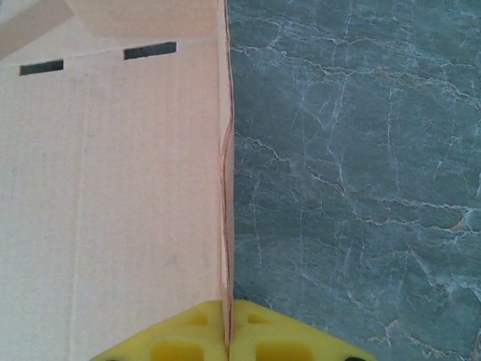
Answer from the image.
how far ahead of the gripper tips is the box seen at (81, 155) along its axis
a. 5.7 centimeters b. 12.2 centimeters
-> a. 5.7 centimeters
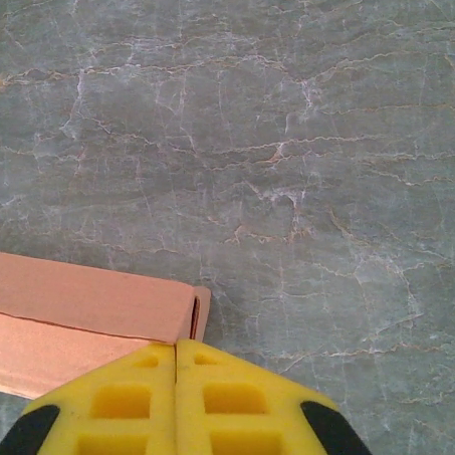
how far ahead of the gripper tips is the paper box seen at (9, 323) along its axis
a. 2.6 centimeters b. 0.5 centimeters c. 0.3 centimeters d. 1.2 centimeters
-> a. 2.6 centimeters
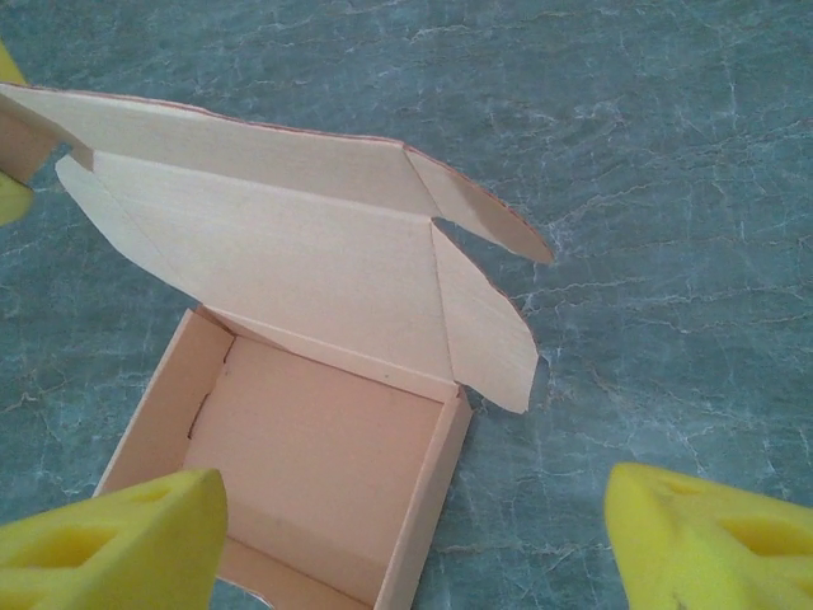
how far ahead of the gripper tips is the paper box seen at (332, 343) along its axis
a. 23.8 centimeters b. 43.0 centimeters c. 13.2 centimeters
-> c. 13.2 centimeters
